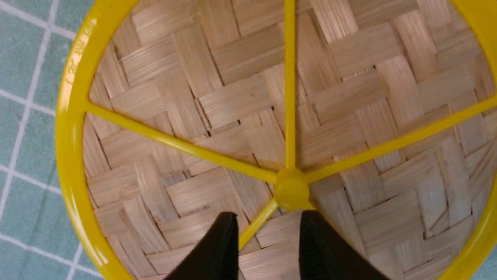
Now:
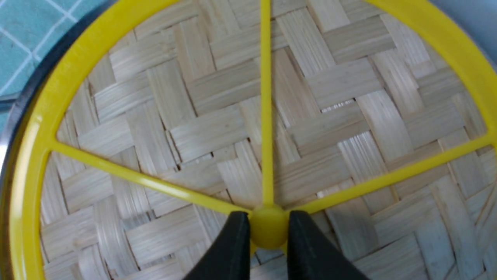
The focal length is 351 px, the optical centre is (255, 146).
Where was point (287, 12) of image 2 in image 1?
out of view
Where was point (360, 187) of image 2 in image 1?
moved
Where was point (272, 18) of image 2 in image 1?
out of view
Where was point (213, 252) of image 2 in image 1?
on the gripper
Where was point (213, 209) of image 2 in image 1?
moved
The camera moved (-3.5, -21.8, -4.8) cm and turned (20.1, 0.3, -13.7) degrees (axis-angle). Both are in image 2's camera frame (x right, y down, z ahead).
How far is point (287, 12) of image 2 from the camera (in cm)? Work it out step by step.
Match in image 1: out of view, so can't triangulate
Depth by eye: about 14.0 cm
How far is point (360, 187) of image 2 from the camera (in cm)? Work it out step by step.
Match in image 1: it moved, so can't triangulate
Depth by eye: about 12.4 cm
